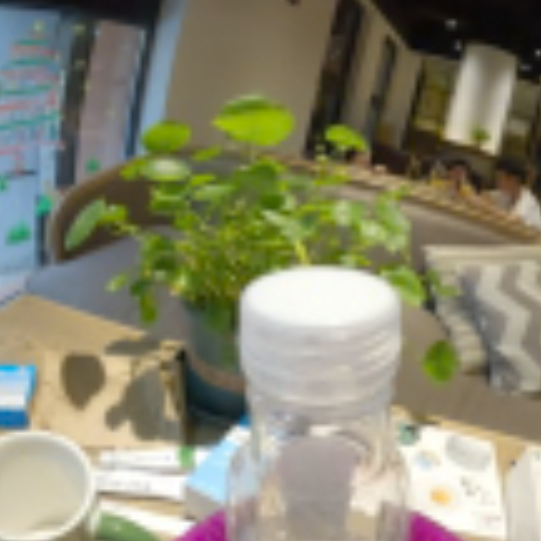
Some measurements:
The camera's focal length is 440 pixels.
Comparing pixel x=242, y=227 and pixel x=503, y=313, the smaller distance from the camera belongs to pixel x=242, y=227.
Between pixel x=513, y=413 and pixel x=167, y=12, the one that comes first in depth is pixel x=513, y=413.
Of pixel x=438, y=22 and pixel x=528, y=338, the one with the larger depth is pixel x=438, y=22.
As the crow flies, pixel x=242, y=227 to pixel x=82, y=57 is 53 in.
